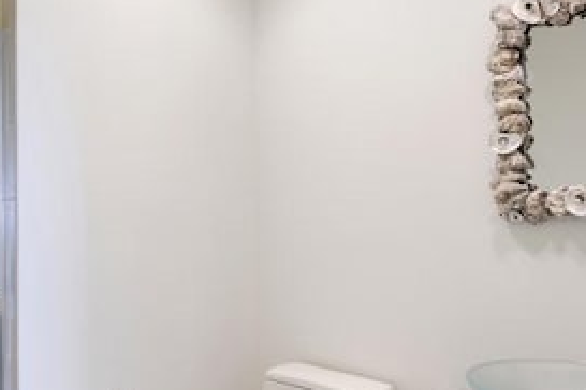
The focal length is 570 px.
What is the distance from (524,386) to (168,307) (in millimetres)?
1137

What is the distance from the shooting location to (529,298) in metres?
1.78

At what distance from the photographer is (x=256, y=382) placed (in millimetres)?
2397

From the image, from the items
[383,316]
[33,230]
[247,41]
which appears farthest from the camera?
[247,41]

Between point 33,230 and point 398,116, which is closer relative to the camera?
point 33,230

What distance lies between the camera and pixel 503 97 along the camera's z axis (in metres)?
1.81

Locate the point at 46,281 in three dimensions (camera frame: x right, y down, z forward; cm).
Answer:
(-80, 28, 171)

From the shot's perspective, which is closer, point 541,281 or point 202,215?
point 541,281

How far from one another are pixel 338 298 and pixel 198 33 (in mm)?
1145

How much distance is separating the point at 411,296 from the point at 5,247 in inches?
52.1

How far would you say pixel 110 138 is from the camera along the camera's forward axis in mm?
1928

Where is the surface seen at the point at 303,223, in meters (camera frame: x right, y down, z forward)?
(0.02, 0.12, 2.26)

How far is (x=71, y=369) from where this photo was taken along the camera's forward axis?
175 cm

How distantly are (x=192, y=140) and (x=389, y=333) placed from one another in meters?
0.99

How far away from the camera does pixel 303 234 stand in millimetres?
2261

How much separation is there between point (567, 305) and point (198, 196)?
1.22m

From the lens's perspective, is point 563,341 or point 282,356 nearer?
point 563,341

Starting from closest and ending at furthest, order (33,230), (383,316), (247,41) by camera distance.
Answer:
(33,230) < (383,316) < (247,41)

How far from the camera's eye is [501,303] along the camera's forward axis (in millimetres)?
1820

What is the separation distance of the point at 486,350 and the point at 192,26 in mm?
1510

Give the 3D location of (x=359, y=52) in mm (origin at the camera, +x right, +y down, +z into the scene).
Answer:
(201, -492, 2142)

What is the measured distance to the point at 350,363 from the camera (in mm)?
2097

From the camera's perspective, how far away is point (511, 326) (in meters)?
1.80
